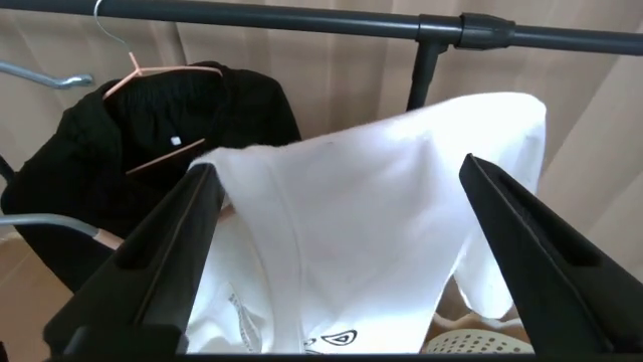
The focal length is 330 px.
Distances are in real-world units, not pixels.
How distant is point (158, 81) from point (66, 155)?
154mm

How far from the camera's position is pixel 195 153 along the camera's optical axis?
0.536 m

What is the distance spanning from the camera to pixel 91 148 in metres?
0.441

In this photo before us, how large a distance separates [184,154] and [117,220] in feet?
0.463

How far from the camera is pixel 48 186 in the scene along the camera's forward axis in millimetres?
407

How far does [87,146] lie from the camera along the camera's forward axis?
439 mm

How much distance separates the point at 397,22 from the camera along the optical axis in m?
0.310

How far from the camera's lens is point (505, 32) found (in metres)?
0.298

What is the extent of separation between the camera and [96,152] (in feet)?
1.455

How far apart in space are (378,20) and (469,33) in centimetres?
8.6

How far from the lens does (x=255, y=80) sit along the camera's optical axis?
53.0 cm

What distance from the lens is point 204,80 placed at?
50.4cm

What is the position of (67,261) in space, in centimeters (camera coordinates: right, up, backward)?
(-38.1, -12.2, -49.2)

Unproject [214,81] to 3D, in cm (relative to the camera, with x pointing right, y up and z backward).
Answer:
(-16.2, 15.8, -51.1)

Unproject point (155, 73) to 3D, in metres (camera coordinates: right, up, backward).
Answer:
(-0.234, 0.156, -0.467)
